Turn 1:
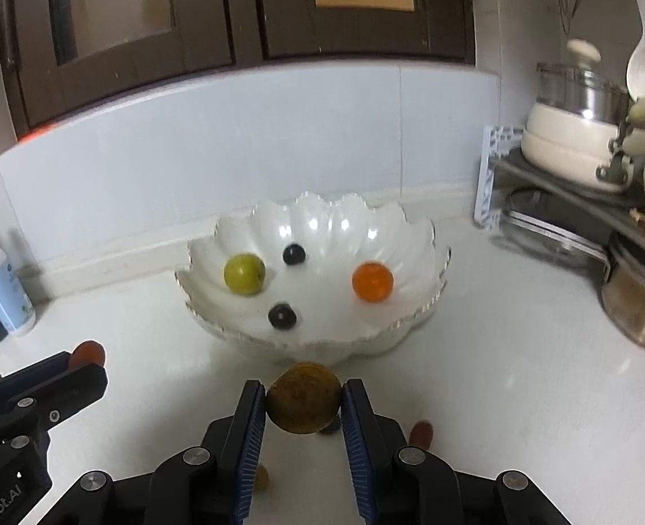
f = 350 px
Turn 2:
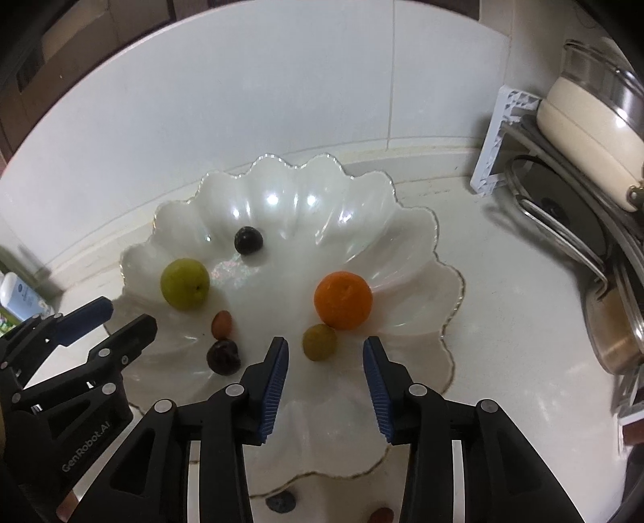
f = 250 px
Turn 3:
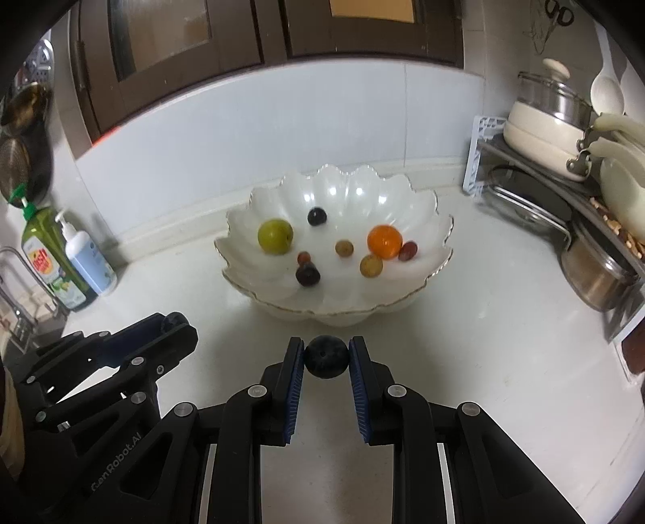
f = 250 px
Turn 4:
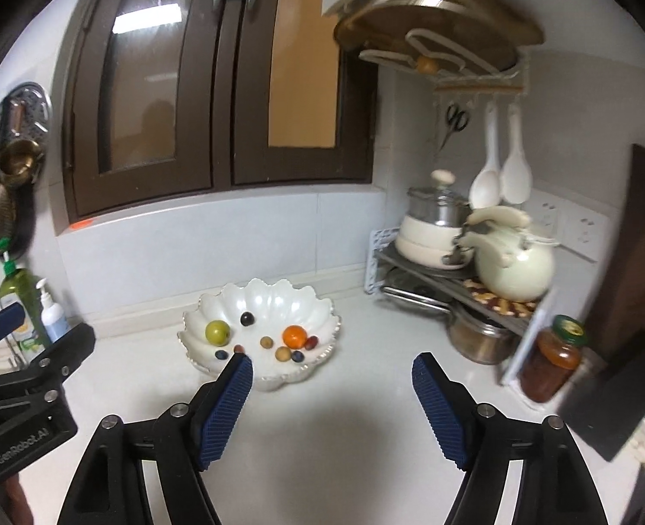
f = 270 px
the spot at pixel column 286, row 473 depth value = 0.251 m
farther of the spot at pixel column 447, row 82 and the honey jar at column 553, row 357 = The spot at pixel column 447, row 82
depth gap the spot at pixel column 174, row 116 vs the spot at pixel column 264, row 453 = 0.162 m
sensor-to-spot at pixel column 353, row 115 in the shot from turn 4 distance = 0.590 m
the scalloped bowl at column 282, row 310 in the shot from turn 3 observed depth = 0.204 m
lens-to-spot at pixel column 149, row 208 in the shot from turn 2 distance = 0.242 m
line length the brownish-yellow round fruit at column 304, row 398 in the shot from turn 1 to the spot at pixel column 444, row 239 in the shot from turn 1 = 0.445 m
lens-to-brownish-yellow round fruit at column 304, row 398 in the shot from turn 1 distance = 0.110 m
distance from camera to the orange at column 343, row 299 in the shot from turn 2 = 0.178 m
